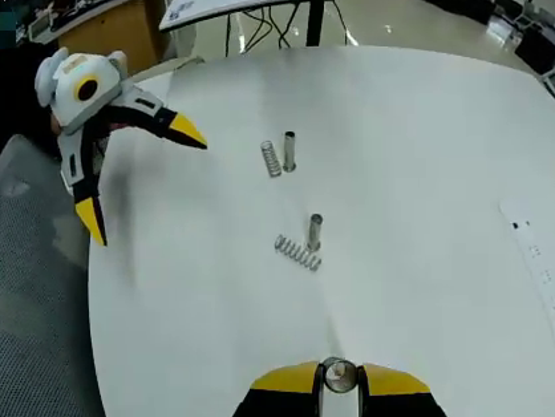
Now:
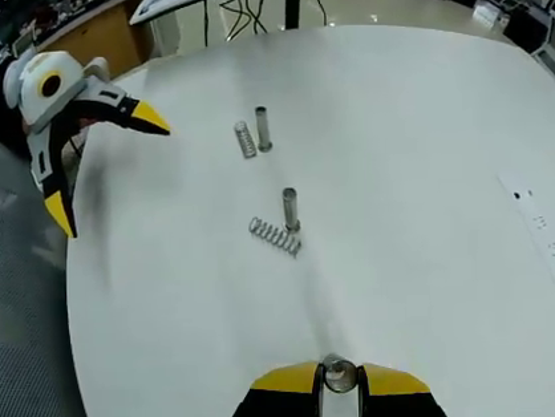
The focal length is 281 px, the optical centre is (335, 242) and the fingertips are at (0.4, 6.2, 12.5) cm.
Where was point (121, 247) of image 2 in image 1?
[146, 253]
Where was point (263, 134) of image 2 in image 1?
[289, 156]
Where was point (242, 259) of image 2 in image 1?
[261, 272]
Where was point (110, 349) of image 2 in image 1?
[132, 349]
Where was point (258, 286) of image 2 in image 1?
[279, 297]
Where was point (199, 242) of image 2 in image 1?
[225, 254]
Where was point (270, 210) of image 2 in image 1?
[292, 228]
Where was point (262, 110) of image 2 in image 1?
[290, 135]
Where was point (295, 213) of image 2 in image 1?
[317, 234]
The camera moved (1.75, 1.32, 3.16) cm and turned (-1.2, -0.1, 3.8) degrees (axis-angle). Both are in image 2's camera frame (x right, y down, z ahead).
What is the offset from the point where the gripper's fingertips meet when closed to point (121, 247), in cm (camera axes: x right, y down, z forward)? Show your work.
Same point in image 1: (146, 253)
Lens distortion: too large to triangulate
Depth ≈ 23.8 cm
Right of the camera ≈ -23.0 cm
Down from the camera ≈ 0.5 cm
From the fingertips = (right, down, depth) − fingertips = (-23.0, 0.5, 23.8) − (0.4, 6.2, 12.5) = (-23.4, -5.7, 11.3) cm
Between the fingers? no
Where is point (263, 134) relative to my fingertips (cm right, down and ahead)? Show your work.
Same point in image 1: (289, 156)
Lens distortion: too large to triangulate
Depth ≈ 28.3 cm
Right of the camera ≈ -7.8 cm
Down from the camera ≈ -11.8 cm
From the fingertips = (right, down, depth) − fingertips = (-7.8, -11.8, 28.3) − (0.4, 6.2, 12.5) = (-8.2, -18.0, 15.8) cm
Between the fingers? no
